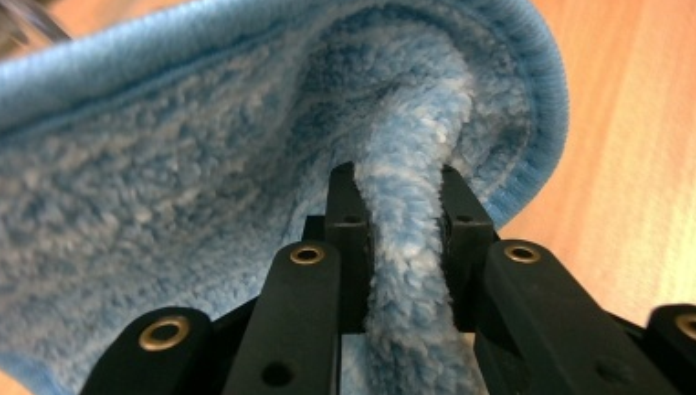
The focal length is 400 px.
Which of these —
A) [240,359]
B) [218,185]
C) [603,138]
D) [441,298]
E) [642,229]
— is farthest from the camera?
[603,138]

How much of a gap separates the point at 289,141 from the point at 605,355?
0.09m

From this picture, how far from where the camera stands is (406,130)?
9.6 cm

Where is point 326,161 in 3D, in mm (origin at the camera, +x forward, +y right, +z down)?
(113, -6, -10)

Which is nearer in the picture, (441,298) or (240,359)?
(240,359)

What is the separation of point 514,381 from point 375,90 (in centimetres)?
7.2

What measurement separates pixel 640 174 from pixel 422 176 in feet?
0.36

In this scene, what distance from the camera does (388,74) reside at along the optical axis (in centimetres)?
9.9

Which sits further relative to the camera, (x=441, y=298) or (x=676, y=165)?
(x=676, y=165)

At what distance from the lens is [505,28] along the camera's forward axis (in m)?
0.09

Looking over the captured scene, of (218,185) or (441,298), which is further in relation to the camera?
(218,185)

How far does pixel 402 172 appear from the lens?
9.2 cm

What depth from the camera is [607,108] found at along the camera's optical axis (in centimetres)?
16.5

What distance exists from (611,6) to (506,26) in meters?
0.15

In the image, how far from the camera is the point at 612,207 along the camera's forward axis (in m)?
0.14

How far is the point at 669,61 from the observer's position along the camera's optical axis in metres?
0.17

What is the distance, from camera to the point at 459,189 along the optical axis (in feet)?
0.31

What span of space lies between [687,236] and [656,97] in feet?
0.21

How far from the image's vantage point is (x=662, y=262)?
13.0cm

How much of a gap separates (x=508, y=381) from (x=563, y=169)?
0.381 ft

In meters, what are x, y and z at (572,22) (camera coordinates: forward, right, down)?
(0.195, 0.113, -0.088)

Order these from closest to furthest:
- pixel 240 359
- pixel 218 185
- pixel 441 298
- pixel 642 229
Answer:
pixel 240 359
pixel 441 298
pixel 218 185
pixel 642 229

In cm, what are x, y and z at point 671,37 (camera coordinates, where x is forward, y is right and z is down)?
(17.3, 14.6, -7.2)
